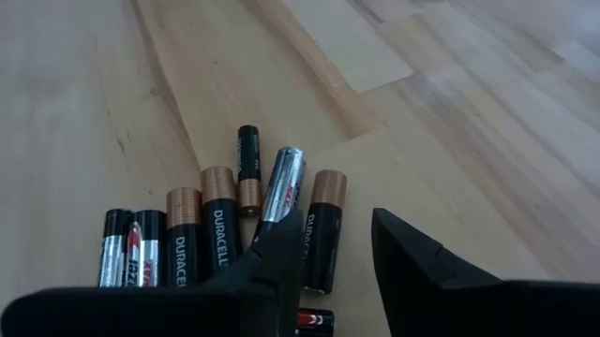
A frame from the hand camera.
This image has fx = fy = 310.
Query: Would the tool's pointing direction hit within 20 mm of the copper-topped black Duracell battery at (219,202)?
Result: Nope
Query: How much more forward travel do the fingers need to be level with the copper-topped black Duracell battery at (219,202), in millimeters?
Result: About 13 mm
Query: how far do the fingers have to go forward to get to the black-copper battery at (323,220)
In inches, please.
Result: About 0.4 in
